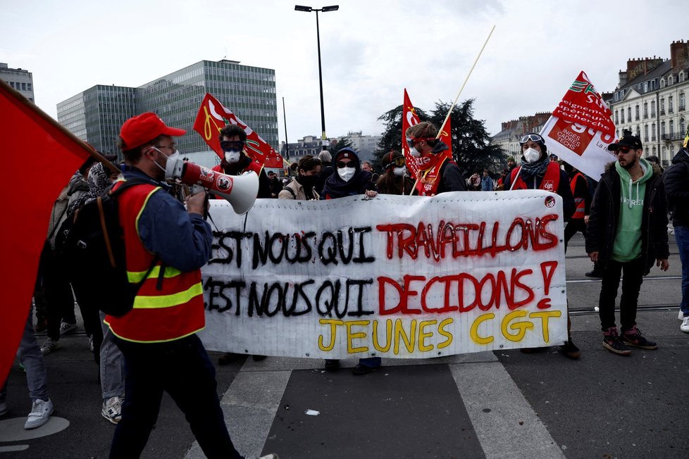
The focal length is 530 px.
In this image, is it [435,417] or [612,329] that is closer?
[435,417]

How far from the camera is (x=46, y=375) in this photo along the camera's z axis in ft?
12.7

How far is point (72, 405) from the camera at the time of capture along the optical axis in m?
3.96

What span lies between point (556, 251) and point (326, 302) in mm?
1891

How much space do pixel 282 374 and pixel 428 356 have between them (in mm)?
1192

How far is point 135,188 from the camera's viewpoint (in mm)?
2307

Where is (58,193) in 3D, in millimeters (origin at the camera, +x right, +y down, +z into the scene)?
(-1265, -161, 2369)

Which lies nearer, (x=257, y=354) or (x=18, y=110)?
(x=18, y=110)

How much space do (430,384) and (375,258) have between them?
1036 mm

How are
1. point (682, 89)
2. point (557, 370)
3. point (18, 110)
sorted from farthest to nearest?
point (682, 89) → point (557, 370) → point (18, 110)

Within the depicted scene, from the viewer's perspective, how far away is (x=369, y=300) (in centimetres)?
424

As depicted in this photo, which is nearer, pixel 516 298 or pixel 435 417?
pixel 435 417

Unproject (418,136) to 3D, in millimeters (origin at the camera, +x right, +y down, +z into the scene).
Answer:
(638, -795, 4590)

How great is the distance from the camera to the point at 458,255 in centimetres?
427

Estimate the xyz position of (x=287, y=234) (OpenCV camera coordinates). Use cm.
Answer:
(-46, 4, 432)

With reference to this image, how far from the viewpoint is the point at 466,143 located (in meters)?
40.5

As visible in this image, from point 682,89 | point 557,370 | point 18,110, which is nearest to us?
point 18,110

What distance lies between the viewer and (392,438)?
3.21m

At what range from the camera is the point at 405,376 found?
4.21m

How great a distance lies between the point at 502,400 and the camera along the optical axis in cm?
368

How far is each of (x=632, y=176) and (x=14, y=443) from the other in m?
5.07

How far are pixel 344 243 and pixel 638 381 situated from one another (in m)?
2.39

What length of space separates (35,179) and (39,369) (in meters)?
2.11
